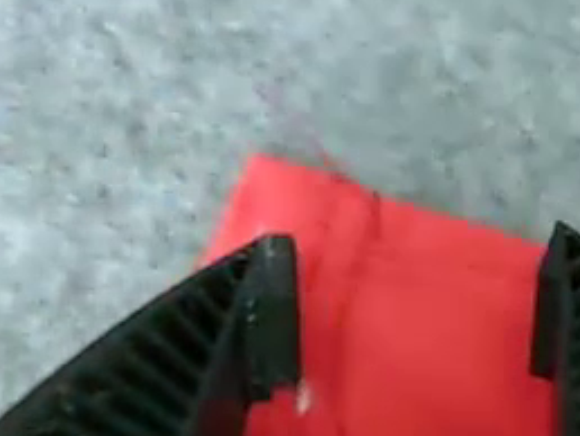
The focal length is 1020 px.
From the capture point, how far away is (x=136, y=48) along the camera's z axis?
14.5cm

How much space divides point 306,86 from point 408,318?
36 millimetres

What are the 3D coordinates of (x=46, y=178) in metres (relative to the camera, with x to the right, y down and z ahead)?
(-0.035, -0.006, 0.149)

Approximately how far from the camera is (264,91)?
14.9 centimetres

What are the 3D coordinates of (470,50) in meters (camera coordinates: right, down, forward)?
(0.027, -0.025, 0.151)

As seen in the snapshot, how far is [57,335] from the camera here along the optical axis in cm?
15.6

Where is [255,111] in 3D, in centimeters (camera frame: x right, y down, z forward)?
(-0.5, -1.6, 14.9)

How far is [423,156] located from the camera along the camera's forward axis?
0.155 m

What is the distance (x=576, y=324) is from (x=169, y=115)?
6.6cm

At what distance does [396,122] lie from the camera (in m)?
0.153

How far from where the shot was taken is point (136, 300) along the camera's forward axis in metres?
0.155

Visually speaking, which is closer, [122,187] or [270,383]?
[270,383]

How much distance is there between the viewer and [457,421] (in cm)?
14.6

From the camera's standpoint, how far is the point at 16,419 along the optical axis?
0.326 feet

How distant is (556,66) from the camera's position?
0.153m

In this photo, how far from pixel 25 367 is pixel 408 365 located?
0.186 ft

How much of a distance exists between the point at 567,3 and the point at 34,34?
79mm
